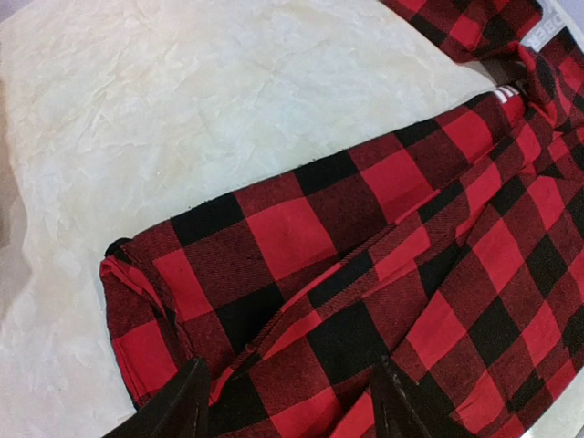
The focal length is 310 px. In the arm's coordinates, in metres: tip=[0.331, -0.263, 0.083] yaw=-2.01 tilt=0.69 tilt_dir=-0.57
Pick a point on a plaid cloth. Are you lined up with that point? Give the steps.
Plaid cloth: at (421, 248)
Spot straight below the gripper: (278, 343)
Error right in the picture: about 0.085 m
Error up in the picture: about 0.051 m
Picture right, in the arm's axes = (cos(yaw), sin(yaw)) = (cos(-2.01), sin(-2.01)) = (-0.425, -0.905)
Picture up, in the arm's axes = (-sin(yaw), cos(yaw)) = (0.905, -0.425)
Move = error right * picture right + error up * picture up = 0.085 * (-0.425, -0.905) + 0.051 * (0.905, -0.425) = (0.010, -0.099) m
New position = tip + move = (0.331, -0.263) + (0.010, -0.099) = (0.341, -0.362) m
Length of the move = sqrt(0.010^2 + (-0.099)^2) = 0.100 m
Lined up (within 0.02 m)? 0.100 >= 0.02, so no
